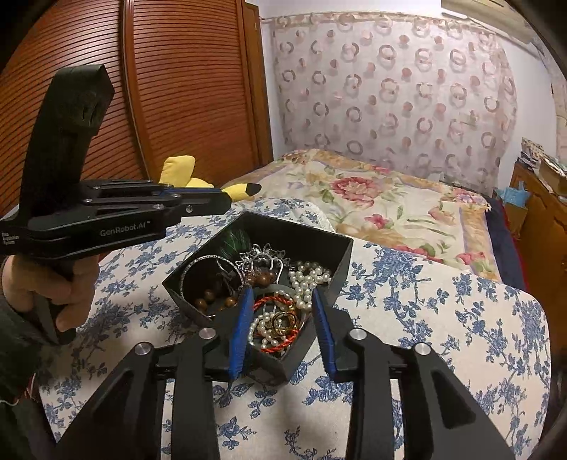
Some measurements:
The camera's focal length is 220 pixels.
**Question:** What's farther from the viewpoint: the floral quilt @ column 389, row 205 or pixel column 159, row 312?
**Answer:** The floral quilt @ column 389, row 205 is further away.

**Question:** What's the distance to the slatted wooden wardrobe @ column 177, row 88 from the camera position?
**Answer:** About 710 millimetres from the camera.

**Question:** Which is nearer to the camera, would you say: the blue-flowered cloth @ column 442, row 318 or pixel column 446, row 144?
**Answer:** the blue-flowered cloth @ column 442, row 318

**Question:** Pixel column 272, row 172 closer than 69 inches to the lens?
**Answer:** Yep

